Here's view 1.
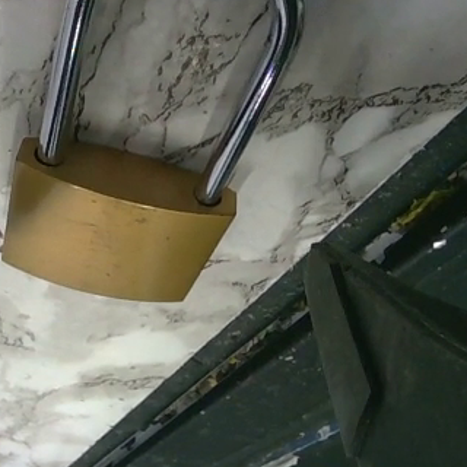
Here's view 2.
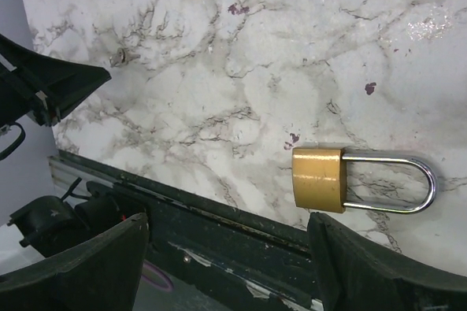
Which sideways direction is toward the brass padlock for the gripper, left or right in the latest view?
right
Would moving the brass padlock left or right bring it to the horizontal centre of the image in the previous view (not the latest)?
right
